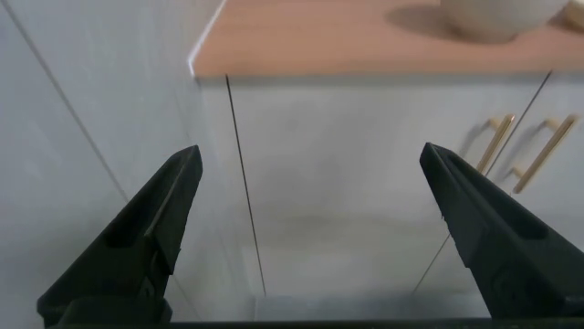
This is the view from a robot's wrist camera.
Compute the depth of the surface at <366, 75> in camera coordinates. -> Around 12.3 inches.
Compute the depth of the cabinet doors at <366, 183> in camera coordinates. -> Around 17.0 inches.
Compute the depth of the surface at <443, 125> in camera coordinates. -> Around 14.2 inches.
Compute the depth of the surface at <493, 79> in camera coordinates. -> Around 12.4 inches.
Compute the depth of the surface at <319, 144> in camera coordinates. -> Around 14.9 inches.
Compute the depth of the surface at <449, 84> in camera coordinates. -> Around 12.6 inches.
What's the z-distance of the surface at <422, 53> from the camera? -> Around 11.8 inches.
